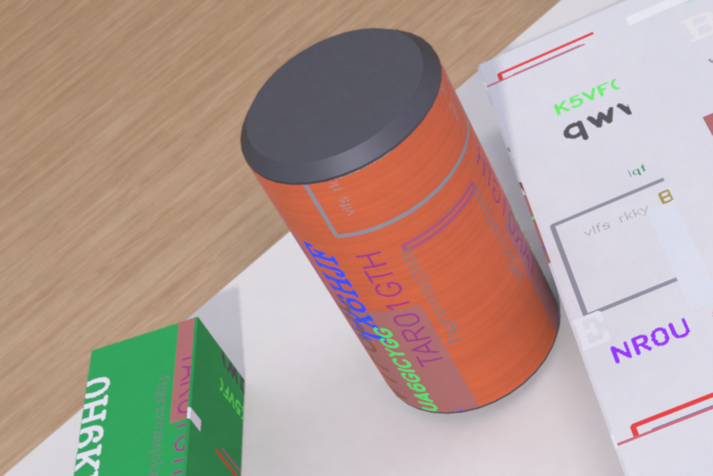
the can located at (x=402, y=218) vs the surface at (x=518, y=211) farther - the surface at (x=518, y=211)
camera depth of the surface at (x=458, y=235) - 17.9 inches
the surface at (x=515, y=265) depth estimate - 18.9 inches
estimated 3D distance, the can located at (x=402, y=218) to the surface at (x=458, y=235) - 0.9 inches
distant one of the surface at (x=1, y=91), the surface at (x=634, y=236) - the surface at (x=1, y=91)
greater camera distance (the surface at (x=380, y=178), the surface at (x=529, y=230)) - the surface at (x=529, y=230)
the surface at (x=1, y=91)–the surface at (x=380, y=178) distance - 86.1 inches
